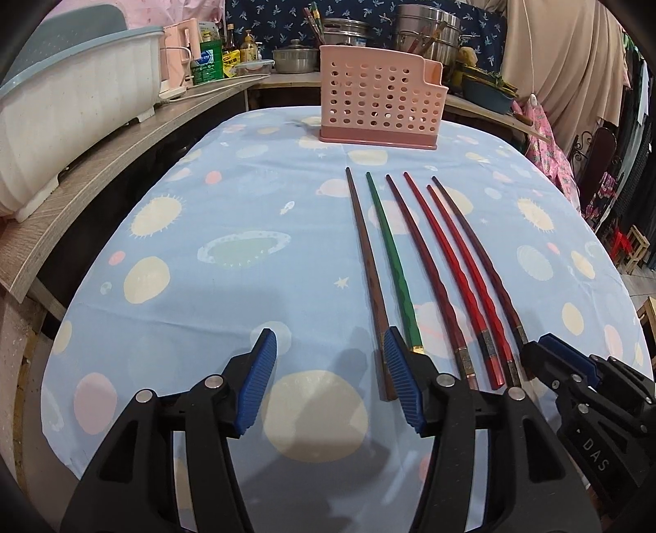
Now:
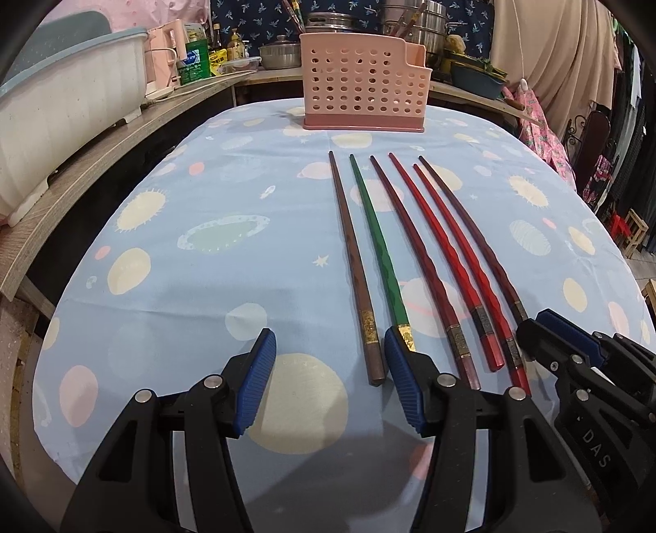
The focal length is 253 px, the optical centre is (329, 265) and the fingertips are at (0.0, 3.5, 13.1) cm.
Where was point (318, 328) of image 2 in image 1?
[340, 349]
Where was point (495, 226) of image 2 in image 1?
[502, 252]
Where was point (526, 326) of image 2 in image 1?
[530, 348]
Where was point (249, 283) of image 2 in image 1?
[272, 302]
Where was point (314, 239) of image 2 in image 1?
[333, 261]
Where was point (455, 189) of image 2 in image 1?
[466, 213]
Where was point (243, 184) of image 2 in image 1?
[261, 198]
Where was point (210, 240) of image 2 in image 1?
[230, 254]
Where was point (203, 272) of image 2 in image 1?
[225, 288]
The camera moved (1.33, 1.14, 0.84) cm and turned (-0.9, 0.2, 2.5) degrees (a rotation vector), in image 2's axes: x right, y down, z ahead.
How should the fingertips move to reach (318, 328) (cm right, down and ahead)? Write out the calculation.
In image 1: (340, 349)
Lens distortion: small
Without the rotation = (340, 349) rotated by (0.9, -0.2, -2.5) degrees = (343, 344)
Disparity in x = 343 - 318 = 25 px
Pixels from centre = 343 - 329 = 14 px
Depth = (focal length * move right - pixels from centre * move ahead) / disparity = (253 * 1.33 - 14 * 0.84) / 25 = (336.49 - 11.76) / 25 = 324.73 / 25 = 13.0 cm
Right of the camera = (x - centre x) * depth / focal length = (318 - 329) * 13.0 / 253 = -0.6 cm
Down from the camera = (y - centre y) * depth / focal length = (328 - 265) * 13.0 / 253 = 3.2 cm
Offset = (right, down, depth) - fingertips = (-0.6, 3.2, 13.0) - (0.0, 3.5, 13.1) = (-0.6, -0.3, -0.1) cm
Between the fingers? yes
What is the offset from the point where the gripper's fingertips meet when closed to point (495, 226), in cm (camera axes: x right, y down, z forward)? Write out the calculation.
In image 1: (502, 252)
Lens distortion: too large to triangulate
Depth by eye ~ 18.6 cm
Right of the camera ~ 14.7 cm
Down from the camera ~ -3.4 cm
Offset = (right, down, depth) - fingertips = (14.7, -3.4, 18.6) - (0.0, 3.5, 13.1) = (14.7, -6.9, 5.5) cm
Between the fingers? no
